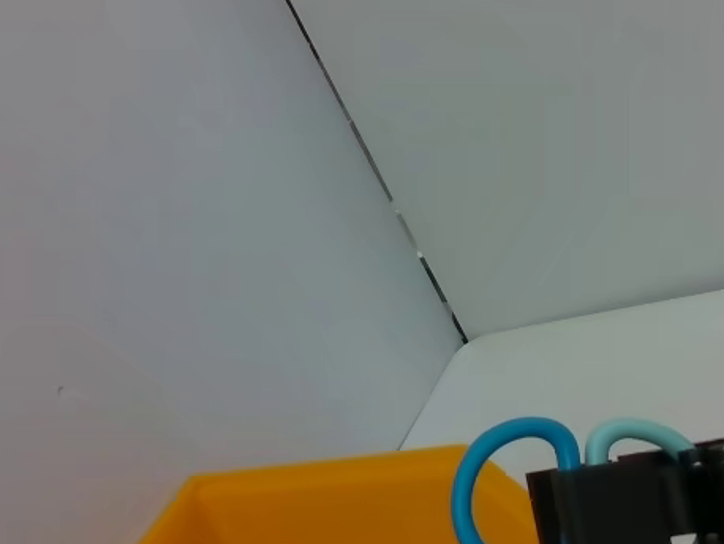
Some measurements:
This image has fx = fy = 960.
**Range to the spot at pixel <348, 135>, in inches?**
26.9 inches

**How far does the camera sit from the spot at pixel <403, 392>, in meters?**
0.676 meters

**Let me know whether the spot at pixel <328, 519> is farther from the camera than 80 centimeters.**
no

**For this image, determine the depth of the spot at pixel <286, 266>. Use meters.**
0.604 meters

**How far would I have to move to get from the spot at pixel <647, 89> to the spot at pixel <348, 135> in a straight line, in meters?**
0.207 meters

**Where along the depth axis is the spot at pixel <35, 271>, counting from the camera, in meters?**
0.463 meters

